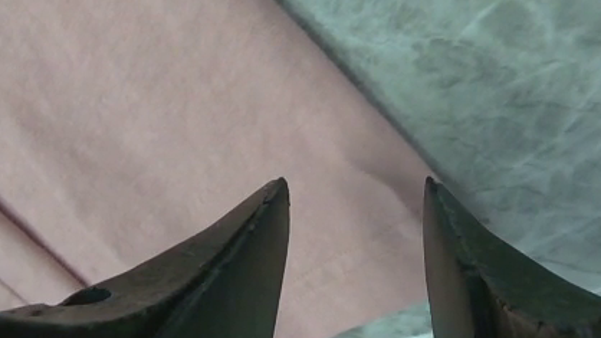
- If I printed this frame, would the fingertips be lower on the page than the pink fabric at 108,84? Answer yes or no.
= yes
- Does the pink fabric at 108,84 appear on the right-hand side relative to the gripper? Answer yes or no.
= no
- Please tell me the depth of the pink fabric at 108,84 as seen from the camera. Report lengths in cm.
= 19
